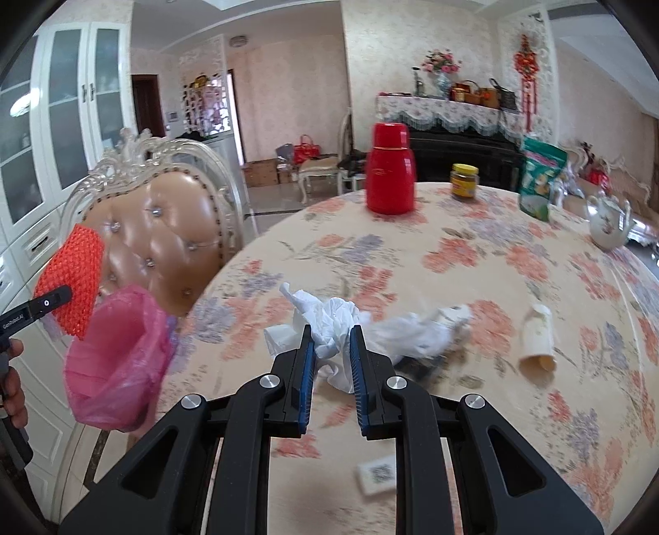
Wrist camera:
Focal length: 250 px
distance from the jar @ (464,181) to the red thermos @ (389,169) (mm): 285
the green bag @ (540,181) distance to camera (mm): 541
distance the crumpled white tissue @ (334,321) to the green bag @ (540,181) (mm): 810
